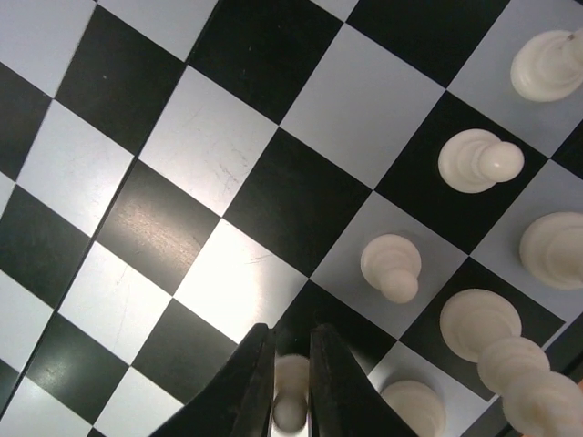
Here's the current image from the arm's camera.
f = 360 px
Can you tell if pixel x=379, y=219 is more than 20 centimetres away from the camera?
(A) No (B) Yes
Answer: (A) No
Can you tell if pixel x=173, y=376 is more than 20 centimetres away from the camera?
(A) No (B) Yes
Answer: (A) No
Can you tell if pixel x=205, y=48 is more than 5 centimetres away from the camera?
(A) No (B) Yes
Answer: (B) Yes
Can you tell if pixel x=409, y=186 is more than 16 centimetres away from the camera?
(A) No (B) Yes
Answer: (A) No
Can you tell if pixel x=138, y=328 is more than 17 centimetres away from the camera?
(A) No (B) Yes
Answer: (A) No
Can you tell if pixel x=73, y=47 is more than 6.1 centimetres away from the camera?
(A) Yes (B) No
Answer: (A) Yes
